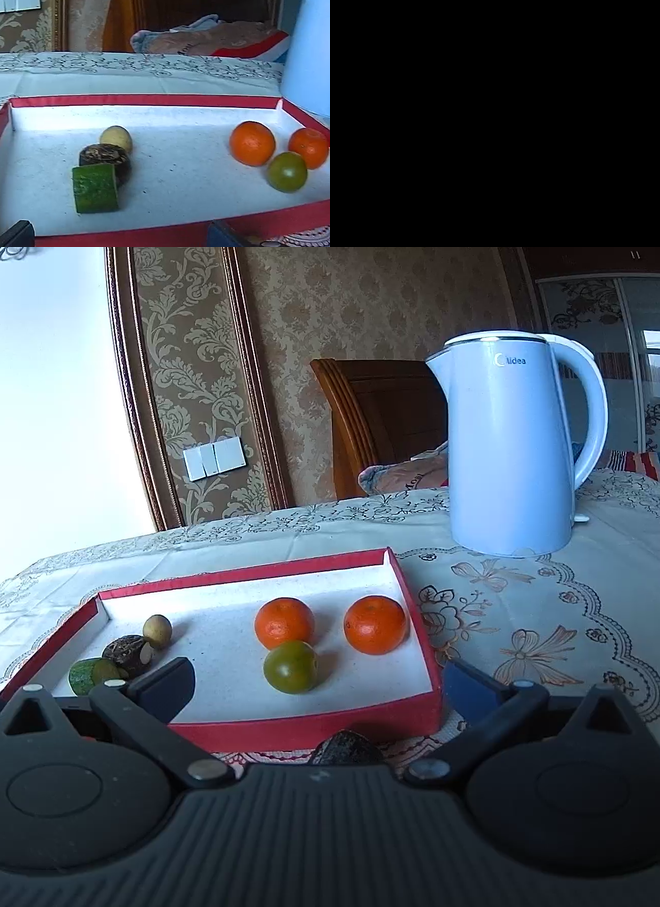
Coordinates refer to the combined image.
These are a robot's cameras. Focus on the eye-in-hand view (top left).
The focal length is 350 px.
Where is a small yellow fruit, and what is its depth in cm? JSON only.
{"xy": [115, 138], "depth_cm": 29.2}
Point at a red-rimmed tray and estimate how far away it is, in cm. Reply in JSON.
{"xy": [125, 242], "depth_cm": 18.2}
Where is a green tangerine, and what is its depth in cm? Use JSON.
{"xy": [288, 171], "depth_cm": 25.3}
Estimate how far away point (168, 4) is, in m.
1.379
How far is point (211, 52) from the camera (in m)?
1.126
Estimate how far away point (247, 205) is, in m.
0.252
